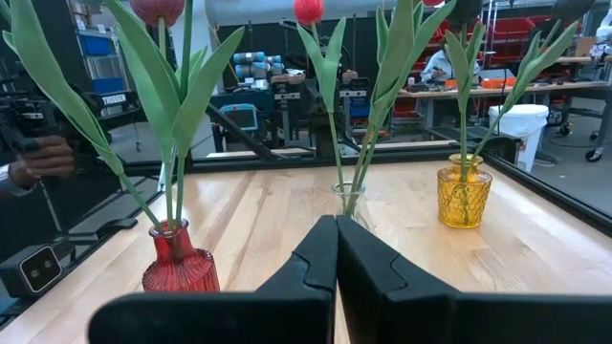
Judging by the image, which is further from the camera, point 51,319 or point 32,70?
point 51,319

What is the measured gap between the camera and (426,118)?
3250 millimetres

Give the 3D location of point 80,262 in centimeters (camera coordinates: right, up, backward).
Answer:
(-31.9, -12.6, -42.9)

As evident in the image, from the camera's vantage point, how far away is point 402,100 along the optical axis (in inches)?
138.56

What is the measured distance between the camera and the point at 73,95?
178 mm

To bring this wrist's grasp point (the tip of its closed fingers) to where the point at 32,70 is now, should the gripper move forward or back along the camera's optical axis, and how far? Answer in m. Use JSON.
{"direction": "forward", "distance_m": 0.051}

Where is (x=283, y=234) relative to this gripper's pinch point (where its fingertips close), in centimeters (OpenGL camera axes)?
(-4.7, -7.5, -35.7)

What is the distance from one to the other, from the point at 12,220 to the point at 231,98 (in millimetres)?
1726

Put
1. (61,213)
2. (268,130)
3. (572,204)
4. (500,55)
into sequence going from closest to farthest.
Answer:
1. (572,204)
2. (61,213)
3. (268,130)
4. (500,55)

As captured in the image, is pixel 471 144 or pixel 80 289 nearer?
pixel 80 289

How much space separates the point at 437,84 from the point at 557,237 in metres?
3.221

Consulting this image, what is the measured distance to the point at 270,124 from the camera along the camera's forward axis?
114.18 inches

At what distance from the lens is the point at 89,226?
95.01 inches

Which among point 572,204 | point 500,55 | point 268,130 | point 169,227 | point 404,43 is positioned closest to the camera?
point 404,43

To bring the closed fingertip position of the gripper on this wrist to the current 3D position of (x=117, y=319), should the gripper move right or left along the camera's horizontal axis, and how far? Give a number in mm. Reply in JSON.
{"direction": "left", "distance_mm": 32}

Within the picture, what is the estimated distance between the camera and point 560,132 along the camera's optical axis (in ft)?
12.304

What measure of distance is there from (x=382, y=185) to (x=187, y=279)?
45.4 centimetres

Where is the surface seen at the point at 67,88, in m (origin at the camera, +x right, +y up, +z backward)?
(-0.137, 0.048, -0.174)

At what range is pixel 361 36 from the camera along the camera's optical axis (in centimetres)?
455.7

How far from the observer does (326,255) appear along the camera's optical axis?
7.3 centimetres

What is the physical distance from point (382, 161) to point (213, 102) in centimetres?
231.3

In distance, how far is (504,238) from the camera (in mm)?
416

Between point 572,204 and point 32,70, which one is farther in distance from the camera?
point 572,204

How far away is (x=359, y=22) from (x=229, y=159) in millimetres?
4468

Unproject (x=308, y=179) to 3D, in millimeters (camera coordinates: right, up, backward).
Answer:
(1, -14, -685)

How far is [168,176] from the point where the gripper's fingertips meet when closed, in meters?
0.184

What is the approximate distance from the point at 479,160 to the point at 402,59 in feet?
0.964
